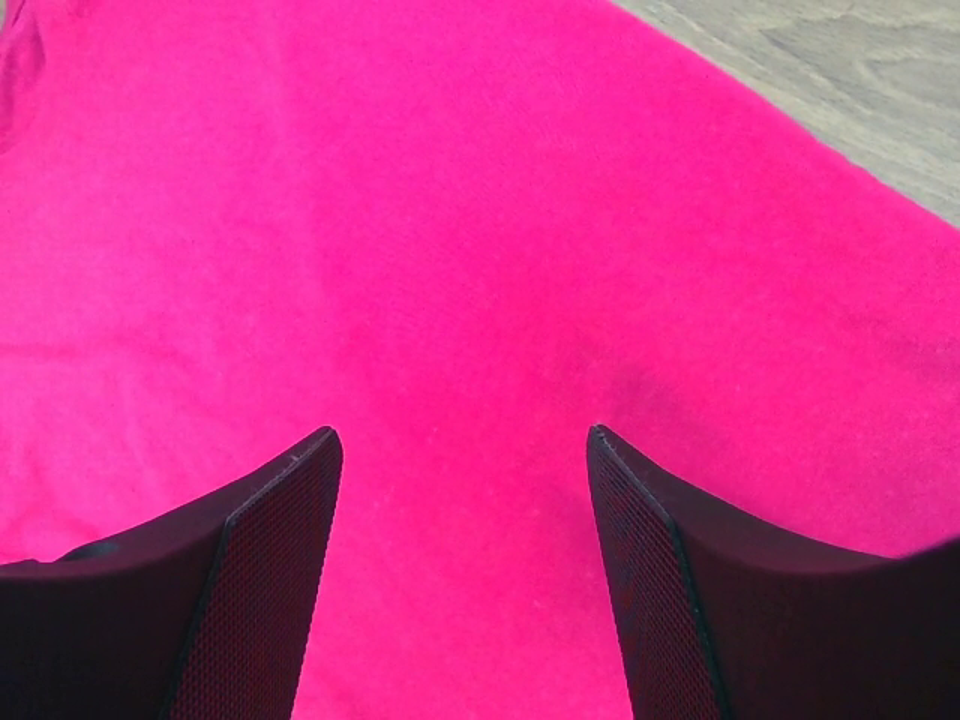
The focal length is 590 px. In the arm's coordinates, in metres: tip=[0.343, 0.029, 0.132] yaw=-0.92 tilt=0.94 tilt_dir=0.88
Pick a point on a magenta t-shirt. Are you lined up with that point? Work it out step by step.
Magenta t-shirt: at (455, 233)
Where the gripper would land, going straight down: (550, 414)
Gap right in the image ≈ -0.043 m
Gap up in the image ≈ 0.084 m
Image right, in the arm's axes = (cos(yaw), sin(yaw)) = (cos(-0.92), sin(-0.92)) = (0.606, -0.796)
Image up, in the arm's axes = (-sin(yaw), cos(yaw)) = (0.796, 0.606)
Move = gap right * image right + gap up * image up = -0.043 * (0.606, -0.796) + 0.084 * (0.796, 0.606) = (0.041, 0.085) m
Target = tip + move = (0.343, 0.029) + (0.041, 0.085) = (0.384, 0.114) m
Length of the move = sqrt(0.041^2 + 0.085^2) = 0.094 m
Lined up (within 0.02 m)? 0.094 >= 0.02, so no
